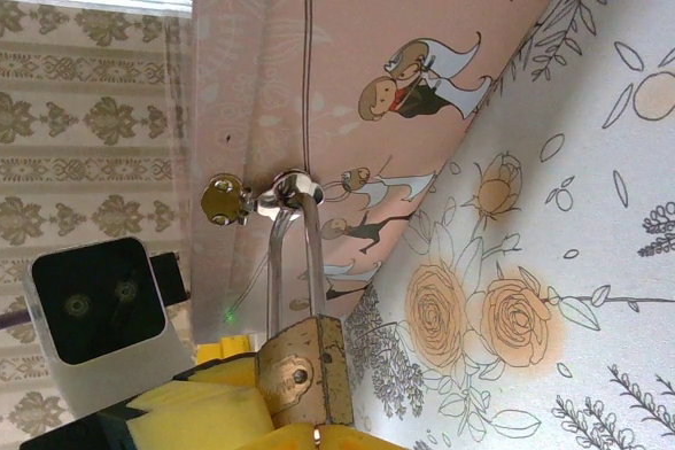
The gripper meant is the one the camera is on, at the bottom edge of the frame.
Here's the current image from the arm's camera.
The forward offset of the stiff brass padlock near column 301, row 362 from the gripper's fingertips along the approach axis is 0.017m.
